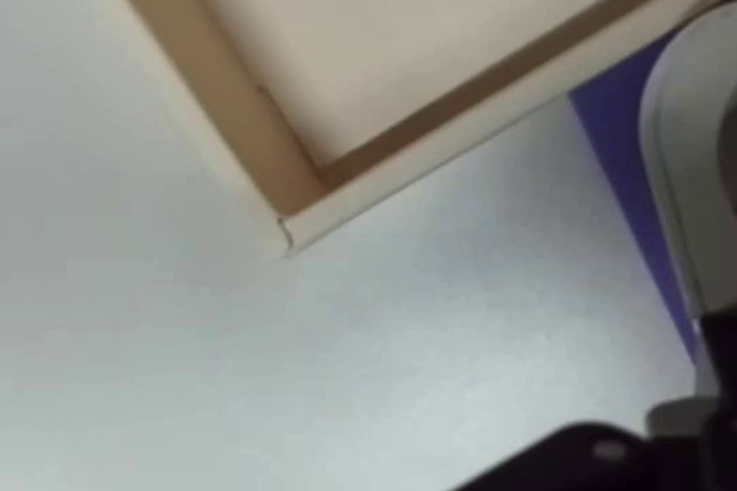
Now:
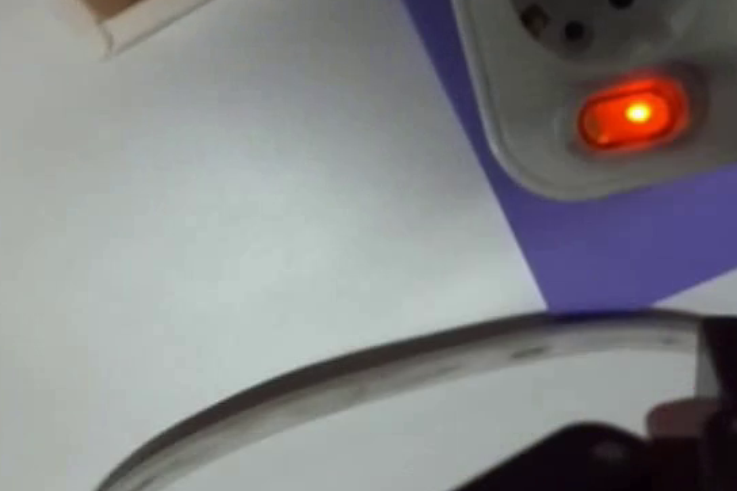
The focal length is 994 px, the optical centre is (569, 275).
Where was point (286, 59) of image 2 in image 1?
[481, 246]
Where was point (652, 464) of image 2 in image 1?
on the gripper
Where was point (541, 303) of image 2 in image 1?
out of view
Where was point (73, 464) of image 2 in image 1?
out of view
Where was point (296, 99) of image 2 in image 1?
[491, 290]
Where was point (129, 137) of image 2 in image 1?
[321, 331]
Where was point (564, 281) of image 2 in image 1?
out of view
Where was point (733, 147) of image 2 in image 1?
out of view
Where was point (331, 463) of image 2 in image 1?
out of view
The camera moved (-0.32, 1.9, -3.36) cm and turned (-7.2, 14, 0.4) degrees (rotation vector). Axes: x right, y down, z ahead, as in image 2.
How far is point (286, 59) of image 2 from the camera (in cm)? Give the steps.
Match in image 1: (481, 246)
Lens distortion: small
Without the rotation = (481, 246) rotated by (7.2, -14, -0.4) degrees = (222, 116)
Disparity in x = 222 - 286 = -64 px
Pixels from centre = 222 - 569 = -347 px
Depth = (focal length × move right - pixels from centre × move ahead) / disparity = (994 × (-0.32) - (-347) × (-3.36)) / (-64) = (-318.08 - 1165.92) / (-64) = -1484 / (-64) = 23.2 cm
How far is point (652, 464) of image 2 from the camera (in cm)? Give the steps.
Match in image 1: it moves with the camera, so can't triangulate
Depth ≈ 12.2 cm
